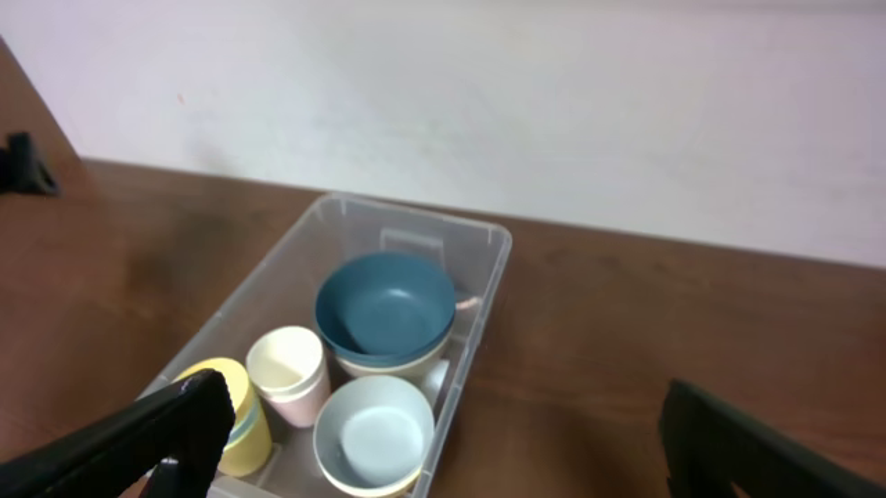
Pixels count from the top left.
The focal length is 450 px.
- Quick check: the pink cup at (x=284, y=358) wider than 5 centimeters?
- yes
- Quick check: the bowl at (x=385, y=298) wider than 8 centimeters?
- yes
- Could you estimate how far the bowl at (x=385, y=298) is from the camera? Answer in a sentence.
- The distance from the camera to the bowl at (x=385, y=298) is 61.3 centimeters.
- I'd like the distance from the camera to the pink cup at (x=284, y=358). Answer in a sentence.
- The pink cup at (x=284, y=358) lies at roughly 47.8 centimeters from the camera.
